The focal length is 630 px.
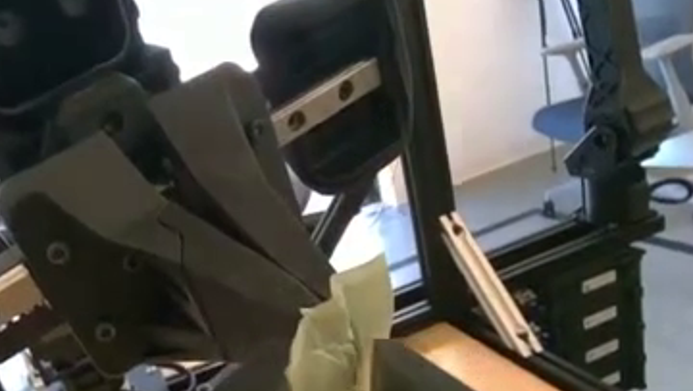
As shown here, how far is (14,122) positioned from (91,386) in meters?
0.45

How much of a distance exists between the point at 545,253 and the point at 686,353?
1.49 m

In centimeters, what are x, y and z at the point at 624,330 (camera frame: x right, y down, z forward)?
(32.1, 16.0, 76.9)

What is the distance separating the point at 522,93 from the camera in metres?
3.86

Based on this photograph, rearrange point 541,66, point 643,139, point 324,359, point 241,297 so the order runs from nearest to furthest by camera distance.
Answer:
point 324,359 < point 241,297 < point 643,139 < point 541,66

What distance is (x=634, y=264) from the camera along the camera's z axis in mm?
760

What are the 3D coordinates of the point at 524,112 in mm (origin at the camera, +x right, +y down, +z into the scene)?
(1010, -469, 3884)

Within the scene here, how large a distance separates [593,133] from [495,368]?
11.84 inches

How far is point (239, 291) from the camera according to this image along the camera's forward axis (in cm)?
13.6

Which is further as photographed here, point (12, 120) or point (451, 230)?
point (451, 230)

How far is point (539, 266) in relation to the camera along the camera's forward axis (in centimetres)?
72.0

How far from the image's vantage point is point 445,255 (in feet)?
2.18

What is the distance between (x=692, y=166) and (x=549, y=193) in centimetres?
60.1

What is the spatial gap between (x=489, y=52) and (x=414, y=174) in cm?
331.0

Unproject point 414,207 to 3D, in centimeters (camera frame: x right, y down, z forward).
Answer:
(6.6, 1.3, 65.2)

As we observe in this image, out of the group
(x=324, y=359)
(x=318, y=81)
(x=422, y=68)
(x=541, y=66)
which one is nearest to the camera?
(x=324, y=359)

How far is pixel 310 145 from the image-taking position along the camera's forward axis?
0.21m

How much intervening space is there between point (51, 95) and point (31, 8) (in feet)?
0.07

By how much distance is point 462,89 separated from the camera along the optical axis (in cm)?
376.0

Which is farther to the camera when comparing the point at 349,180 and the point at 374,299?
the point at 349,180

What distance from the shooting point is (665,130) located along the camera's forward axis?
74.0cm

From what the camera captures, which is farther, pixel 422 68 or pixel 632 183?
pixel 632 183

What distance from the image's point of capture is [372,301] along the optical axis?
0.343 feet
